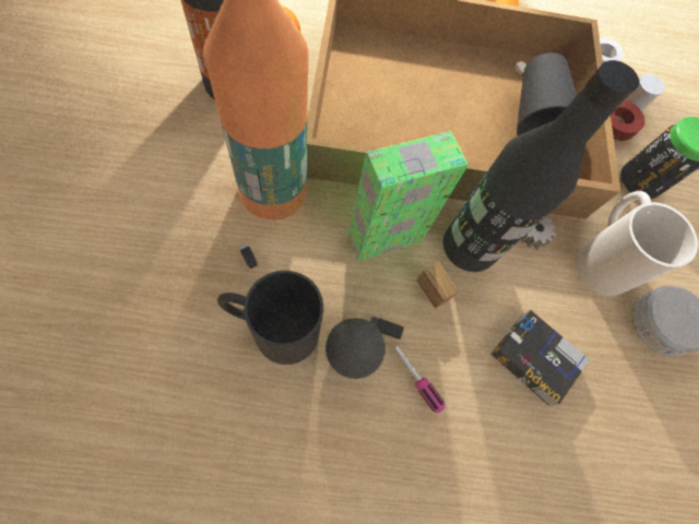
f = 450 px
The cup seen at column 544, row 92 is how far from the camera, in m? Digits only. 0.604
Can you tell how far the spot at pixel column 551, row 90 is from the camera, in m? Digits only. 0.602
In the actual world, the cup seen at column 544, row 92 is how far from the spot at pixel column 596, row 199, in m? Digits only. 0.160
quick q: the screwdriver seen at column 424, row 385 under 0.9 m from the cam? Yes
Tell me which of the spot at pixel column 596, row 199 and the ball seen at column 355, row 348 is more distant from the lens. spot at pixel column 596, row 199
Looking at this photo, what's the depth of the spot at pixel column 351, row 400, in m? Digits only. 0.509
Give me the range from the camera to the spot at pixel column 314, row 106. I need it in m. Digits only. 0.562
Guess how far the spot at pixel column 575, row 443 is from the lens. I need it in m. Digits only. 0.516
